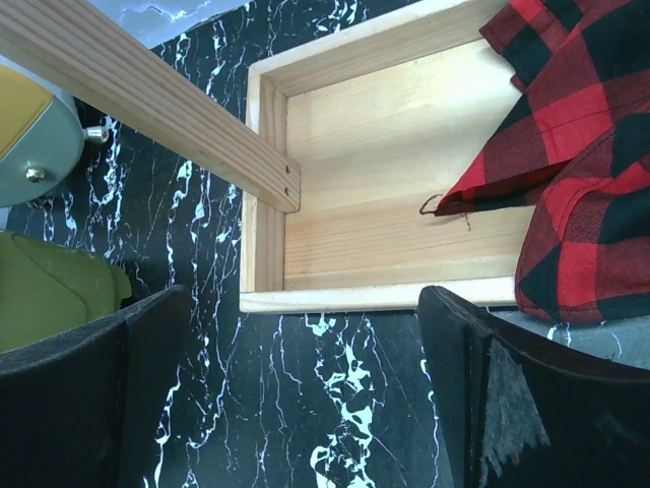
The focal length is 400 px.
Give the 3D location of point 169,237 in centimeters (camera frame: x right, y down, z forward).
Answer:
(-18.3, -1.2, 46.4)

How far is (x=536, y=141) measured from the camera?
25.3 centimetres

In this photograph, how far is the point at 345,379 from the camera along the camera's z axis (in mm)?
337

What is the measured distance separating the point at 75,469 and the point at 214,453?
13.70 inches

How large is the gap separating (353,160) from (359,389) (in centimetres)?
20.1

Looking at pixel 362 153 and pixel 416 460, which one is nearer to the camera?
pixel 416 460

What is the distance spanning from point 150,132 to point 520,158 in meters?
0.23

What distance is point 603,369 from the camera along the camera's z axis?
2.65 inches

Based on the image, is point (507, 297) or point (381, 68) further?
point (381, 68)

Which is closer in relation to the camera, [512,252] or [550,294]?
[550,294]

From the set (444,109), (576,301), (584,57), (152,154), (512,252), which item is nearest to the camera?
(576,301)

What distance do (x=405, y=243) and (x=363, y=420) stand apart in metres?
0.15

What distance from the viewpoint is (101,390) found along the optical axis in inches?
3.39

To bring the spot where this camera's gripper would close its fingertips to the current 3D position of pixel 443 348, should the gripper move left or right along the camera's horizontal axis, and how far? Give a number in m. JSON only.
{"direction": "right", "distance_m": 0.044}

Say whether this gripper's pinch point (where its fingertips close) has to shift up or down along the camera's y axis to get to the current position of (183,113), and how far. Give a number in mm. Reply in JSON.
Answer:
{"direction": "up", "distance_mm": 103}

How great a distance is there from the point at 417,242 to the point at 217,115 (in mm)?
182

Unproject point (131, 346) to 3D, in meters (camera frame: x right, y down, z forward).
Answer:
(-0.049, 0.025, 0.100)

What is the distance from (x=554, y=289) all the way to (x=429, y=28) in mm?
228

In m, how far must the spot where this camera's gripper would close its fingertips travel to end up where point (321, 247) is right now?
0.22

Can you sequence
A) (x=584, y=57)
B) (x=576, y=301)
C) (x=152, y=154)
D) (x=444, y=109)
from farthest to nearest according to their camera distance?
(x=152, y=154) > (x=444, y=109) > (x=584, y=57) > (x=576, y=301)

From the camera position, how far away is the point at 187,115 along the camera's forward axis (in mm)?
257

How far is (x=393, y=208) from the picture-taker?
34.0 cm

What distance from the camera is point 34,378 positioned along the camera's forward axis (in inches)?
2.61

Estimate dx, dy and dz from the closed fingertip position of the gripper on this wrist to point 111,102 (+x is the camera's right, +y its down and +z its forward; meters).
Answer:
(-0.107, -0.095, 0.064)

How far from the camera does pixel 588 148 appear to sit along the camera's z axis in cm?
23.3

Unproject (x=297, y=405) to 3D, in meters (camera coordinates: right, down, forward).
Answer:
(-0.025, 0.139, 0.353)

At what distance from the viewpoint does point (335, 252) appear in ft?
1.17
